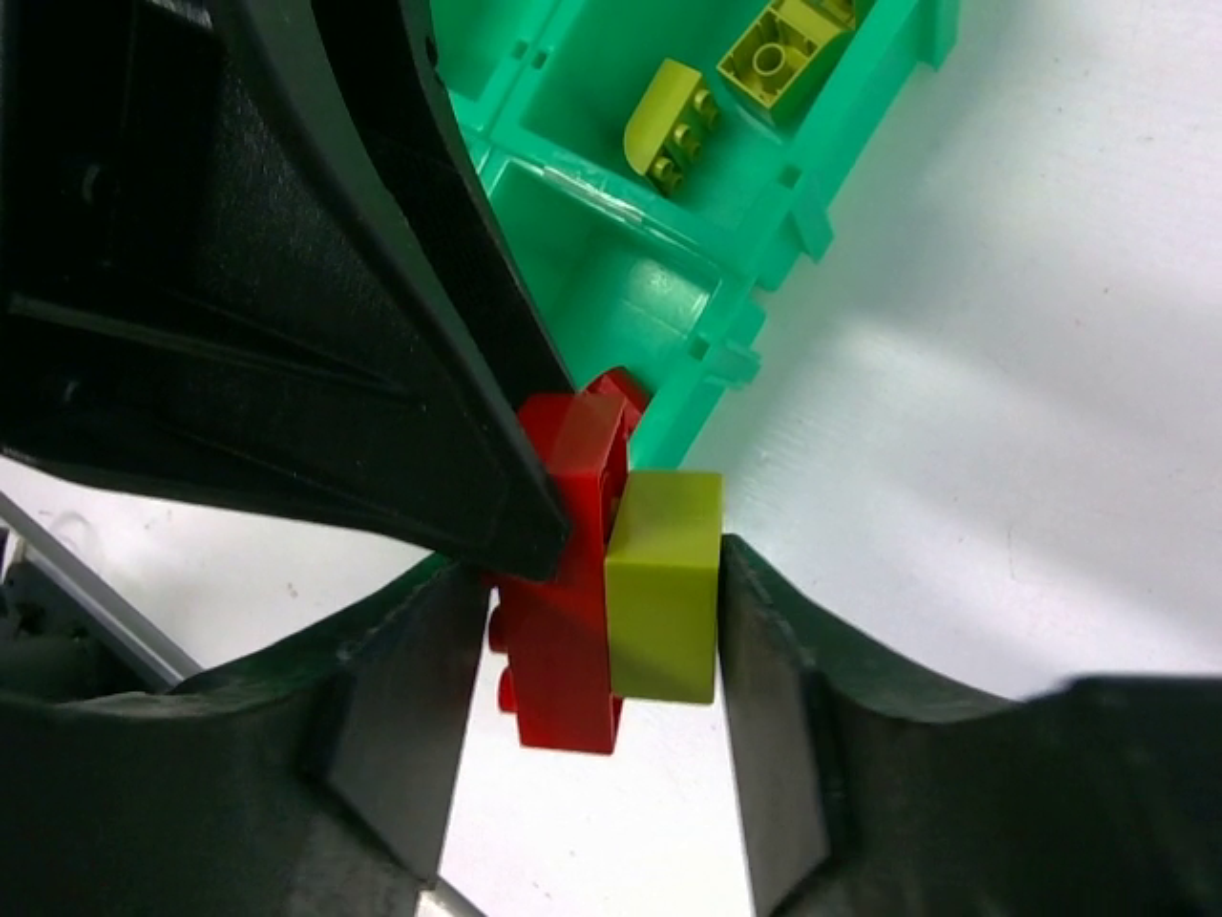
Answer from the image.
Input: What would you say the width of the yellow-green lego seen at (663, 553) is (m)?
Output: About 0.019 m.
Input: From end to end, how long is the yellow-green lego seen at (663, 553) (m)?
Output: It's about 0.043 m long.
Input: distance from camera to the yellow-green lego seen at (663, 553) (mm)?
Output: Around 128 mm.
